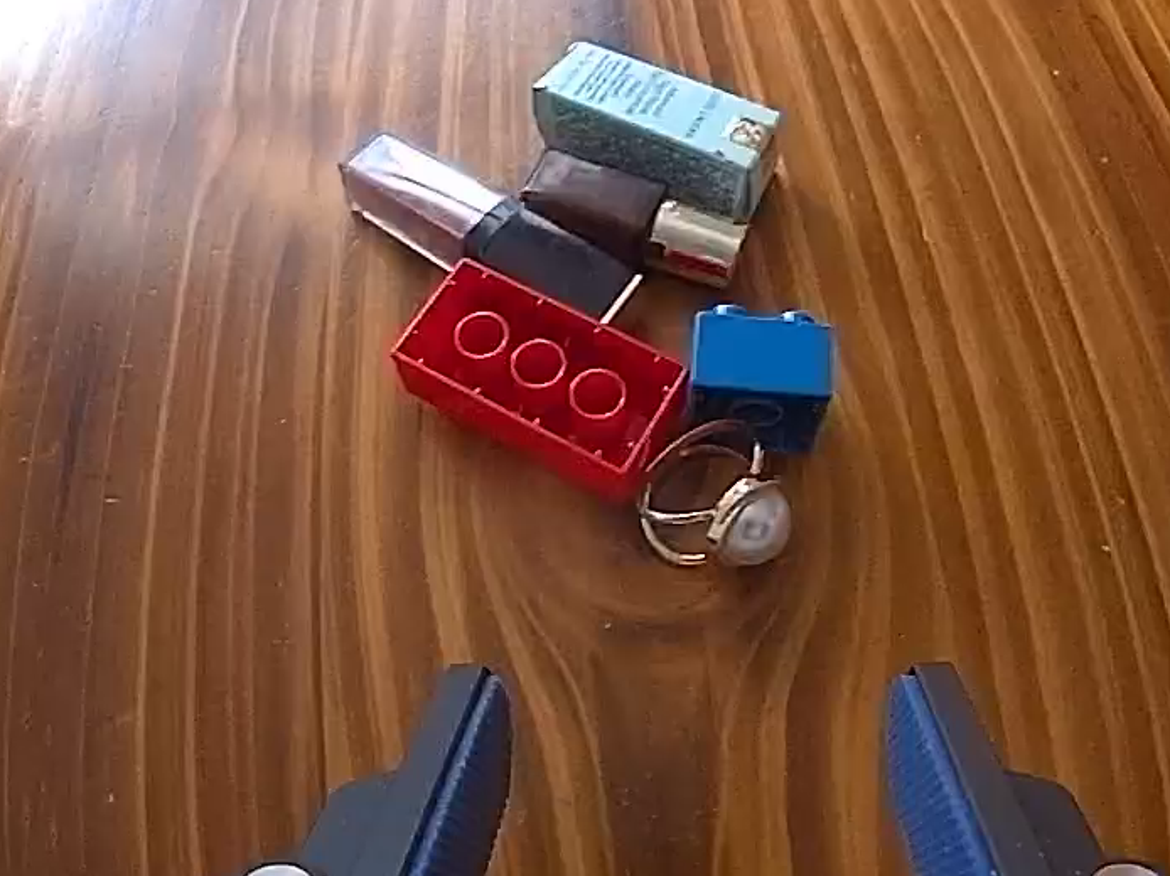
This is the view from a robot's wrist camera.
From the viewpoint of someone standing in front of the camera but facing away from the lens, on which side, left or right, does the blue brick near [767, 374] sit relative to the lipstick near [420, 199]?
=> right
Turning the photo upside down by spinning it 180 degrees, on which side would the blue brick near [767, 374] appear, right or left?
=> left
